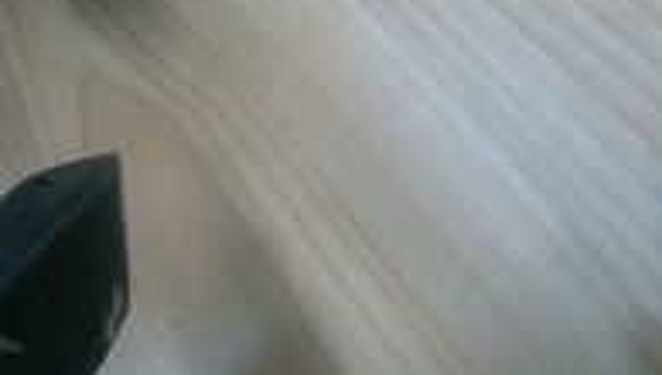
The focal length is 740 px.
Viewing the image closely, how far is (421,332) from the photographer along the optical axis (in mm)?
118

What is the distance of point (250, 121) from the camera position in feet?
0.467

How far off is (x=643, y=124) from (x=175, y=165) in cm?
8.5

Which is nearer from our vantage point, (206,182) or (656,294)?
(656,294)

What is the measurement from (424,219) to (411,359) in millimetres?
24

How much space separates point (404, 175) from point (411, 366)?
0.111 feet

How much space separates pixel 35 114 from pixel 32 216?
0.081 m

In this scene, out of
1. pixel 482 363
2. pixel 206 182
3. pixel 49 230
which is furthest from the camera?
pixel 206 182

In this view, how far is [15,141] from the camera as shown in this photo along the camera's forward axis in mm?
148

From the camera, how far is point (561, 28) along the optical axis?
5.58 inches

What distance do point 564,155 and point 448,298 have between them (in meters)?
0.033

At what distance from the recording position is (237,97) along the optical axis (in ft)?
0.477

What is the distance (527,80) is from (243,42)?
0.057 m

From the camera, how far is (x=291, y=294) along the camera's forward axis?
12.5 centimetres

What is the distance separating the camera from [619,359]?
112mm

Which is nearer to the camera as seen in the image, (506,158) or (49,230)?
(49,230)

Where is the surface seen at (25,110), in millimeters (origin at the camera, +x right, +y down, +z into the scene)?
(-62, -16, 152)

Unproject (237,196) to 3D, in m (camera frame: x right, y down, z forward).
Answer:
(-0.017, 0.001, 0.135)

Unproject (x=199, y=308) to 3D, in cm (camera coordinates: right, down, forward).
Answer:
(-2.2, 2.0, 12.6)

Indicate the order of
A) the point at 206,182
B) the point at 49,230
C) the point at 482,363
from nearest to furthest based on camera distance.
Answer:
the point at 49,230 < the point at 482,363 < the point at 206,182

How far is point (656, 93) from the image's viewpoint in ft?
0.434

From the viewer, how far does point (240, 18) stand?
0.508 ft

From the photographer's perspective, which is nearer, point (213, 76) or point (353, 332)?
point (353, 332)
